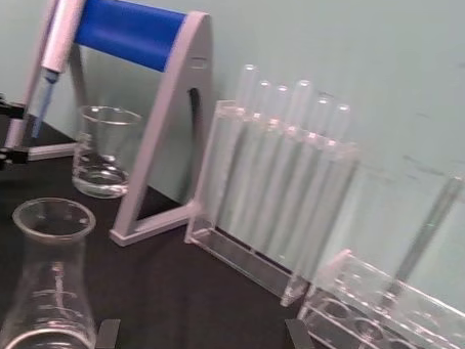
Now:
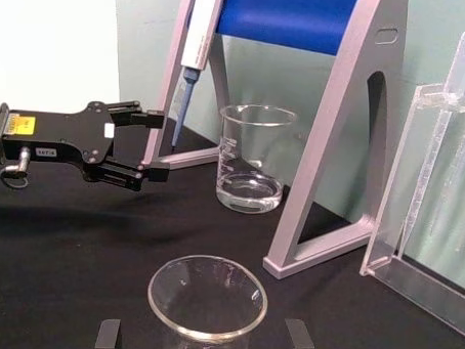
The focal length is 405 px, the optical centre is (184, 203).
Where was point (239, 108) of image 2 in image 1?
[94, 109]
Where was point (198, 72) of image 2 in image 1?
[57, 73]
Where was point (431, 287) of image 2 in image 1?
[233, 248]
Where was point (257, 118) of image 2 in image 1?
[109, 118]
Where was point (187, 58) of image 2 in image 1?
[48, 61]
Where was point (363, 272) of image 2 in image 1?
[187, 240]
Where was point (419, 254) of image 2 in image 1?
[229, 227]
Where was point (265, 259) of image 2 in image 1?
[111, 231]
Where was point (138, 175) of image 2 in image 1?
[1, 156]
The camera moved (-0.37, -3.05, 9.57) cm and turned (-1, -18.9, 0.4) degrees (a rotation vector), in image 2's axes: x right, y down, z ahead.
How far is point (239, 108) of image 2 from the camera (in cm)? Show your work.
Match in image 1: (94, 109)
Lens distortion: small
With the camera's turn undone = (94, 109) rotated by (1, 18.9, -0.4) degrees = (228, 103)
Shift in x = 228 − 239 = -11 px
Pixels from centre = 228 − 184 = 44 px
Depth = (focal length × move right − pixels from centre × move ahead) ÷ shift = (405 × (-0.37) − 44 × 9.57) ÷ (-11) = (-149.85 − 421.08) ÷ (-11) = -570.93 ÷ (-11) = 51.9 cm
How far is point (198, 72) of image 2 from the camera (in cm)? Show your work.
Match in image 1: (57, 73)
Lens distortion: small
With the camera's turn undone = (57, 73) rotated by (1, 18.9, -0.4) degrees = (193, 72)
Shift in x = 193 − 198 = -5 px, too small to triangulate
Depth by eye ≈ 48.6 cm
